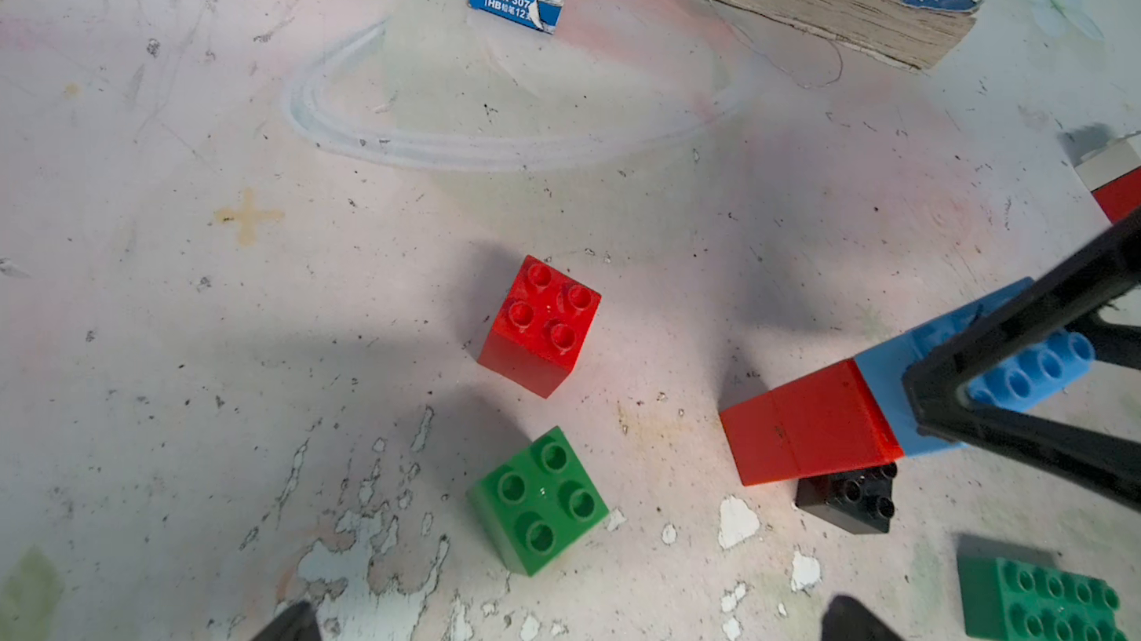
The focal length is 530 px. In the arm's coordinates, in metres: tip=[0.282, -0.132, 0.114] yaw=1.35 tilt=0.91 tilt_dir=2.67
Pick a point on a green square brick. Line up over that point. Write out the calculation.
Green square brick: at (537, 504)
Where the gripper would land: (481, 576)
Gap right in the picture ≈ 0.011 m
Gap up in the picture ≈ 0.020 m
Picture right, in the arm's axes = (cos(yaw), sin(yaw)) = (cos(1.35), sin(1.35)) = (0.219, 0.976)
Picture up, in the arm's axes = (-sin(yaw), cos(yaw)) = (-0.976, 0.219)
Move = gap right × picture right + gap up × picture up = 0.011 × (0.219, 0.976) + 0.020 × (-0.976, 0.219) = (-0.017, 0.015) m
Goal = tip + move = (0.282, -0.132) + (-0.017, 0.015) = (0.265, -0.117) m
Distance to move = √((-0.017)² + 0.015²) = 0.023 m
Lined up before moving (within 0.02 m)? 0.023 ≥ 0.02, so no
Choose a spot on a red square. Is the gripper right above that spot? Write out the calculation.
Red square: at (543, 321)
Where the gripper would land: (481, 576)
Gap right in the picture ≈ 0.011 m
Gap up in the picture ≈ 0.077 m
Picture right, in the arm's axes = (cos(yaw), sin(yaw)) = (cos(1.35), sin(1.35)) = (0.219, 0.976)
Picture up, in the arm's axes = (-sin(yaw), cos(yaw)) = (-0.976, 0.219)
Move = gap right × picture right + gap up × picture up = 0.011 × (0.219, 0.976) + 0.077 × (-0.976, 0.219) = (-0.073, 0.028) m
Goal = tip + move = (0.282, -0.132) + (-0.073, 0.028) = (0.209, -0.104) m
Distance to move = √((-0.073)² + 0.028²) = 0.078 m
Lined up (within 0.02 m)? 0.078 ≥ 0.02, so no
